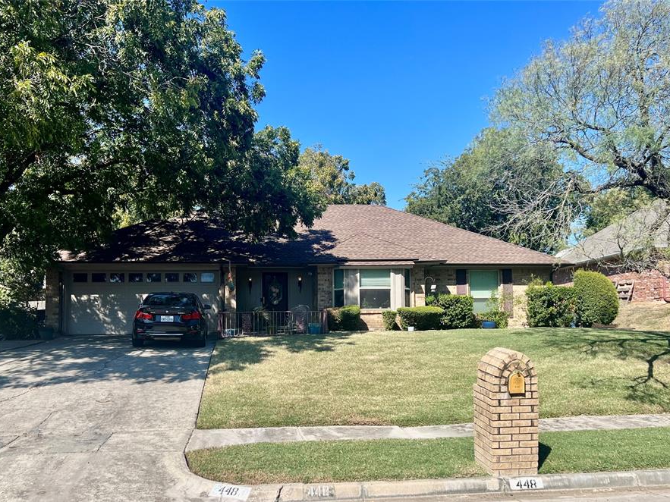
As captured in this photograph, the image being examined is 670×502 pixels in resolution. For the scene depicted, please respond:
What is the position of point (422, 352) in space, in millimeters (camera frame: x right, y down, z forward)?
(2224, 2589, 13273)

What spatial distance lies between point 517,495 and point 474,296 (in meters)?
15.2

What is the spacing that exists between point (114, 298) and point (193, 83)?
30.1 feet

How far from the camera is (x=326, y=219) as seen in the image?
23.6 metres

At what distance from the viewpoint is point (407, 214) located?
82.6 ft

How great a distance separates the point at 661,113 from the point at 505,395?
764 centimetres

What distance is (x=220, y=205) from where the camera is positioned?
1667cm

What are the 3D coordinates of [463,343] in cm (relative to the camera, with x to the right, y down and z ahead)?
(357, 256, 1444)

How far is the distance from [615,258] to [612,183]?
13360 millimetres

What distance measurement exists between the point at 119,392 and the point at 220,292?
924 cm

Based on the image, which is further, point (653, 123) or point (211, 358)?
point (211, 358)

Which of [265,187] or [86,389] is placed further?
[265,187]

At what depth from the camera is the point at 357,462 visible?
6.14m

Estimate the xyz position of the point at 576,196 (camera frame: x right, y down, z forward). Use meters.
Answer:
(5.11, -1.17, 11.11)

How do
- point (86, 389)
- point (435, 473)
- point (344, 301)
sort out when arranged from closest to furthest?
1. point (435, 473)
2. point (86, 389)
3. point (344, 301)

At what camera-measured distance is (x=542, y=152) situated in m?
11.5

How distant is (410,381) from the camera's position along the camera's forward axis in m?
10.5

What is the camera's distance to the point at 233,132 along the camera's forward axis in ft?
48.2

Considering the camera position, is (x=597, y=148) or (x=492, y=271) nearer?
(x=597, y=148)

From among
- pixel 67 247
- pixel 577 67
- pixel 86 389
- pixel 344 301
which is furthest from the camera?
pixel 344 301

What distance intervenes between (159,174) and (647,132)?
449 inches

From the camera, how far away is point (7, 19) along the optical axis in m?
9.96

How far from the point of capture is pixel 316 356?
12.6m
